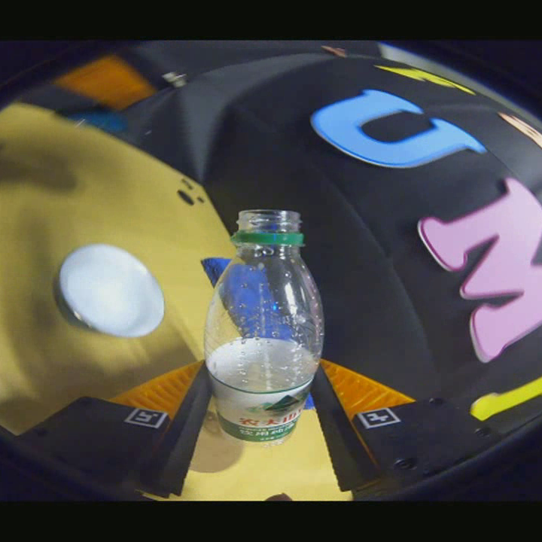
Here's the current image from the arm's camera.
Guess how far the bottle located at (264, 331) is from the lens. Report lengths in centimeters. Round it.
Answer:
~11cm.
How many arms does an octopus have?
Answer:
An octopus has eight arms.
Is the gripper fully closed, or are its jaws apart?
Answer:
The jaws of the gripper are apart, with a bottle situated between them.
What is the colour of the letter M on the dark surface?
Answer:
The letter M is pink.
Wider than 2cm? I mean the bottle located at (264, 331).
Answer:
Yes.
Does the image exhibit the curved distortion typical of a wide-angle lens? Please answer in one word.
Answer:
Yes
